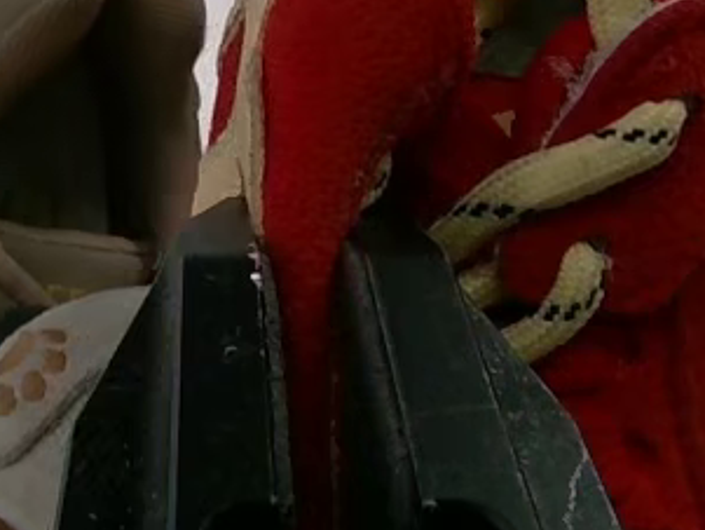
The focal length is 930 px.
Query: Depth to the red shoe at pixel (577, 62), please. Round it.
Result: Around 9 cm.
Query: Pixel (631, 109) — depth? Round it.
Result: Close to 9 cm.
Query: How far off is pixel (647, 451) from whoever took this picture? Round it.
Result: 10 cm from the camera.
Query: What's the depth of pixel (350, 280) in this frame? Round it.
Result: Approximately 8 cm.
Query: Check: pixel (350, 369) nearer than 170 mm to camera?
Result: Yep
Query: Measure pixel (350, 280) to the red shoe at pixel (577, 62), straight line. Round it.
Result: Roughly 4 cm in a straight line.
